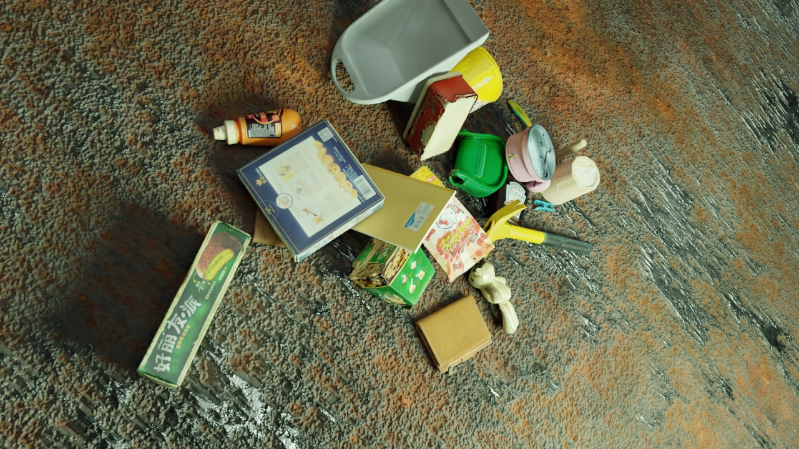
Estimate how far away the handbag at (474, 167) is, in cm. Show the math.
Opposite edges: (486, 133), (472, 196)
Physical span ~ 13.3 cm
Apparent span = sqrt((486 - 472)**2 + (196 - 133)**2) = 65 px
Focal length ~ 570 px
Depth = focal length * physical span / apparent span = 570 * 13.3 / 65 = 116.6 cm
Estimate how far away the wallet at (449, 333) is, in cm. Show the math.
Opposite edges: (427, 347), (483, 319)
Physical span ~ 11.8 cm
Apparent span = sqrt((483 - 427)**2 + (347 - 319)**2) = 63 px
Depth = focal length * physical span / apparent span = 570 * 11.8 / 63 = 106.8 cm
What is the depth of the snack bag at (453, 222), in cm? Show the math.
Opposite edges: (410, 176), (474, 265)
Physical span ~ 20.8 cm
Apparent span = sqrt((474 - 410)**2 + (265 - 176)**2) = 110 px
Depth = focal length * physical span / apparent span = 570 * 20.8 / 110 = 107.8 cm
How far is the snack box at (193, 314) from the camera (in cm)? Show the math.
Opposite edges: (233, 226), (156, 382)
Physical span ~ 26.0 cm
Apparent span = sqrt((233 - 156)**2 + (382 - 226)**2) = 174 px
Depth = focal length * physical span / apparent span = 570 * 26.0 / 174 = 85.2 cm
